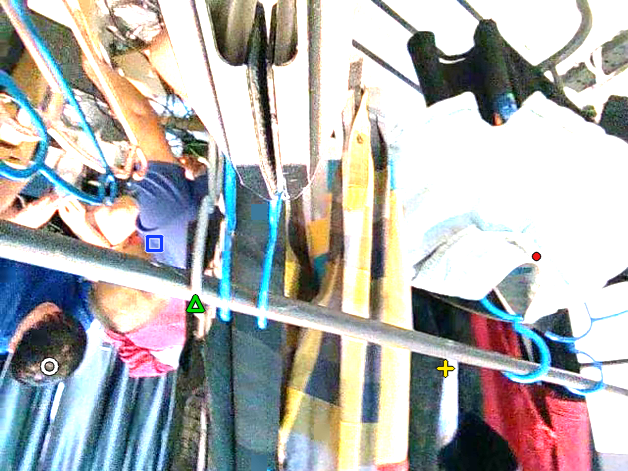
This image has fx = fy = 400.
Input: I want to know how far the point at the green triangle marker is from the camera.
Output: 25.6 centimetres
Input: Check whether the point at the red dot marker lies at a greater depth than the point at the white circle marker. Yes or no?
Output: no
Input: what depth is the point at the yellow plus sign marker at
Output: 43.3 centimetres
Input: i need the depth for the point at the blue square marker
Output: 91.8 centimetres
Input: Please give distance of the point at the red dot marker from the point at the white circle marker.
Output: 113.4 centimetres
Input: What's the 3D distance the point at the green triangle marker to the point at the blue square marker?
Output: 72.9 centimetres
